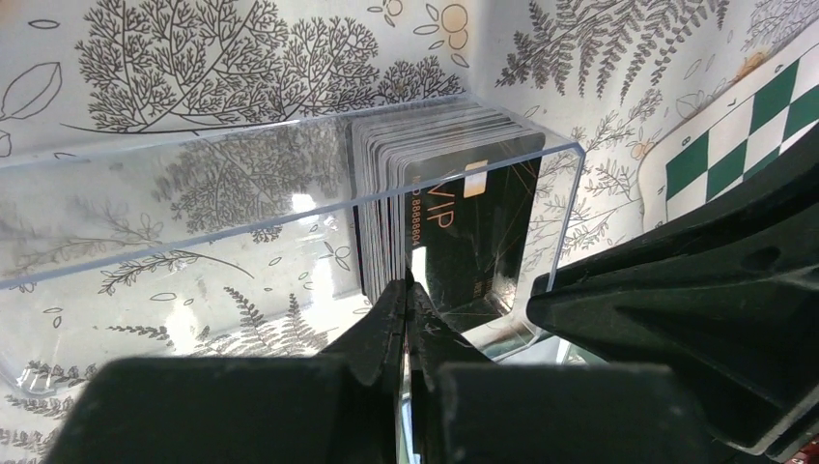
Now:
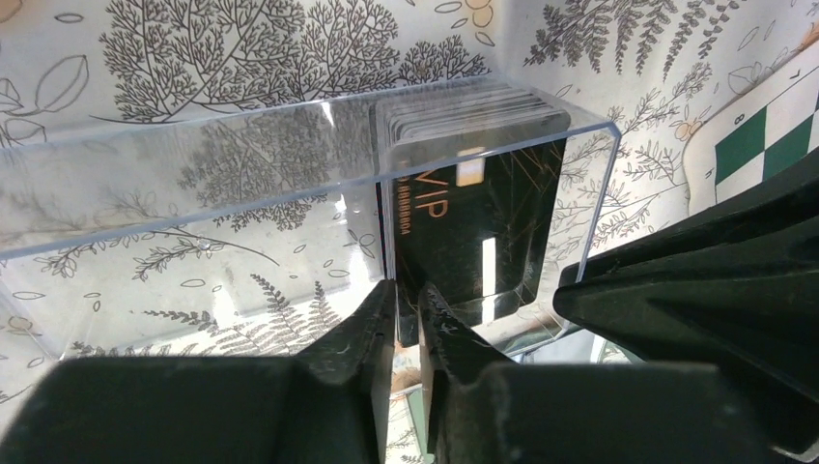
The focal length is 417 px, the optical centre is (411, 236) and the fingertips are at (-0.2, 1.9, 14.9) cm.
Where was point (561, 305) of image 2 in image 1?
[534, 313]
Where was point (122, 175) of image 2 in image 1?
[93, 186]
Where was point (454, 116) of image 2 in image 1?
[432, 135]
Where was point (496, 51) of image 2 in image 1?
[470, 72]
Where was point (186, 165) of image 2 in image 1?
[162, 177]
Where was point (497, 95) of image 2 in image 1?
[471, 114]
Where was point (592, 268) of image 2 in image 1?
[562, 277]
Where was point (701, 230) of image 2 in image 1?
[663, 242]
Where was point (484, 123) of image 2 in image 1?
[461, 142]
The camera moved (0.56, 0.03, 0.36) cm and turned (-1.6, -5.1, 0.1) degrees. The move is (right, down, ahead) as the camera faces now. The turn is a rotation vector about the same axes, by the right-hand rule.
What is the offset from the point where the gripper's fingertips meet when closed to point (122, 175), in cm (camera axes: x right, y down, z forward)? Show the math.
Same point in image 1: (93, 186)
Lens distortion: small
With the camera's turn undone = (93, 186) rotated by (1.6, 5.1, -0.1) degrees = (147, 178)
Parallax in x = 147 − 122 = 25 px
Pixels from centre = 147 − 411 = -264 px
Depth = (focal length × move right − pixels from centre × move ahead) ÷ parallax = (417 × 0.56 − (-264) × 0.36) ÷ 25 = (233.52 − (-95.04)) ÷ 25 = 328.56 ÷ 25 = 13.1 cm
Right of the camera ≈ -9.2 cm
Down from the camera ≈ -2.0 cm
Offset = (right, down, depth) − fingertips = (-9.2, -2.0, 13.1) − (-0.2, 1.9, 14.9) = (-9.0, -3.9, -1.8) cm
Would closing now pinch that exact spot? no
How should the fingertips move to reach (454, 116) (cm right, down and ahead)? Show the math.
Same point in image 1: (432, 135)
Lens distortion: small
With the camera's turn undone = (432, 135) rotated by (1.6, 5.1, -0.1) degrees = (470, 122)
Parallax in x = 470 − 454 = 16 px
Pixels from centre = 470 − 411 = 59 px
Depth = (focal length × move right − pixels from centre × move ahead) ÷ parallax = (417 × 0.56 − 59 × 0.36) ÷ 16 = (233.52 − 21.24) ÷ 16 = 212.28 ÷ 16 = 13.3 cm
Right of the camera = (x − centre x) × depth ÷ focal length = (454 − 411) × 13.3 ÷ 417 = 1.4 cm
Down from the camera = (y − centre y) × depth ÷ focal length = (116 − 236) × 13.3 ÷ 417 = -3.8 cm
Offset = (right, down, depth) − fingertips = (1.4, -3.8, 13.3) − (-0.2, 1.9, 14.9) = (1.6, -5.7, -1.6) cm
Would closing now pinch that exact spot? no
